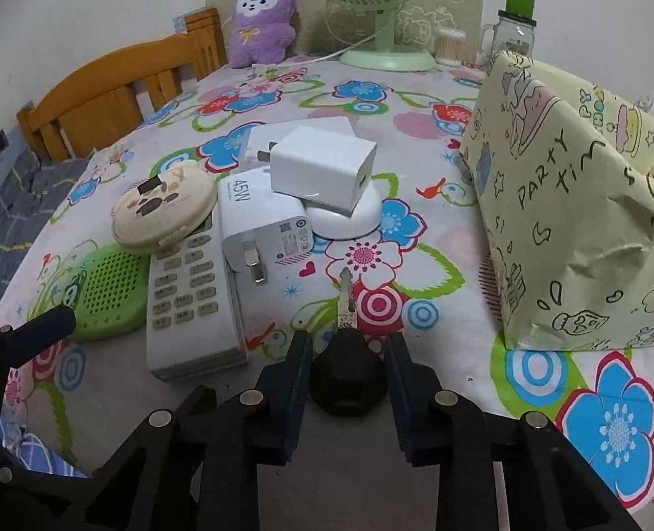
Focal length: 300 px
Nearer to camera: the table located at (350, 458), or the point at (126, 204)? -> table located at (350, 458)
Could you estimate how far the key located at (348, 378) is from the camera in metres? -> 0.108
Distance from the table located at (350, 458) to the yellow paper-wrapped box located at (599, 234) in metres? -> 0.115
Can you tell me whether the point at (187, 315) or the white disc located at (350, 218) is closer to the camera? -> point at (187, 315)
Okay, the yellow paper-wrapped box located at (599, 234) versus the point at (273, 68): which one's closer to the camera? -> yellow paper-wrapped box located at (599, 234)
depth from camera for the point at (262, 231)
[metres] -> 0.146
